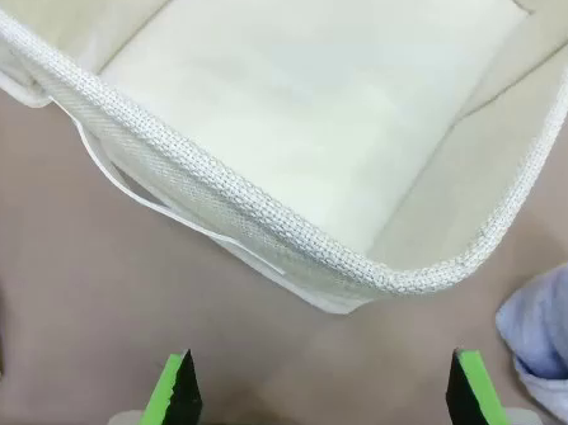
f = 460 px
true distance pixel 121,409 to pixel 74,202: 121 millimetres
range to pixel 123,149: 159 millimetres
pixel 1,237 depth estimate: 244 millimetres
which farther pixel 121,409 or pixel 439,5: Pixel 439,5
lens-to-pixel 136,192 distance: 253 millimetres
viewer distance to pixel 74,202: 252 millimetres
pixel 425,18 distance to camera: 290 millimetres
